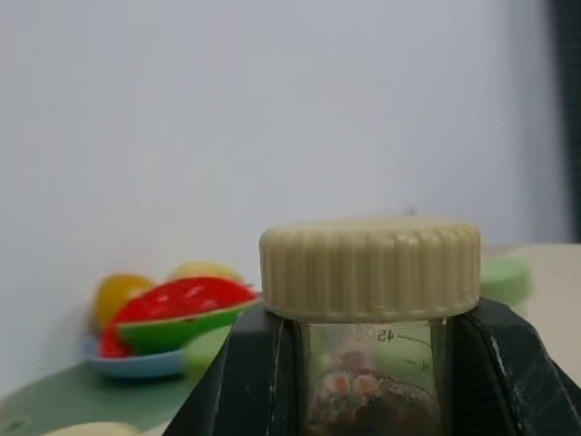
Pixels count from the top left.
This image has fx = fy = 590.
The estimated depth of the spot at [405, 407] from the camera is 3.1 inches.
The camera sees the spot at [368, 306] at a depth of 2.9 inches.
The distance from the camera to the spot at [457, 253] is 3.0 inches.
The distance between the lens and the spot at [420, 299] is 2.9 inches.
